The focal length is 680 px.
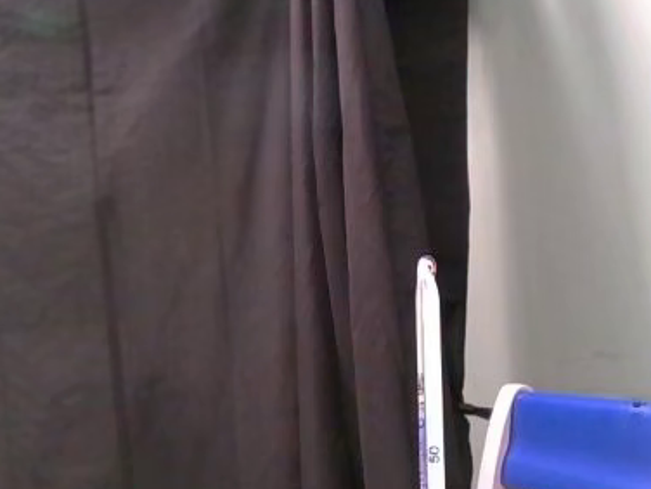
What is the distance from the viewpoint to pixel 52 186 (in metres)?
1.172

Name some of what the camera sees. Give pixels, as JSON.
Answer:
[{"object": "thermometer", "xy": [428, 420]}]

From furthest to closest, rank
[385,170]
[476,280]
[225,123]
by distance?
[476,280]
[225,123]
[385,170]

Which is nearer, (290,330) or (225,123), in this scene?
(290,330)

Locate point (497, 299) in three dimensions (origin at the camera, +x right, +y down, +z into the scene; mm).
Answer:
(329, 104, 1276)

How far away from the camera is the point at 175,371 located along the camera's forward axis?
3.724ft

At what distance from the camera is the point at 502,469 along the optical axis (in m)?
0.486

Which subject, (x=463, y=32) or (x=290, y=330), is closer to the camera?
(x=290, y=330)

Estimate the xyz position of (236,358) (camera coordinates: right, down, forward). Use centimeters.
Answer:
(-14.5, 18.7, 113.4)

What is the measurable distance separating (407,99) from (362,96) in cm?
28.7

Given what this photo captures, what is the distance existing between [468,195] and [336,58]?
0.360 metres

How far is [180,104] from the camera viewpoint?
1.203 metres

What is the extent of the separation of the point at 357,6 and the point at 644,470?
78.9cm

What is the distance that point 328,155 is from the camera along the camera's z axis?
1.012m

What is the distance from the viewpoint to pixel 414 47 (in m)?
1.239

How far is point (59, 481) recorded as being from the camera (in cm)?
110.3

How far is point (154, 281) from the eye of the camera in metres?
1.156

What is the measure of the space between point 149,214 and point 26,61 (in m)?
0.335
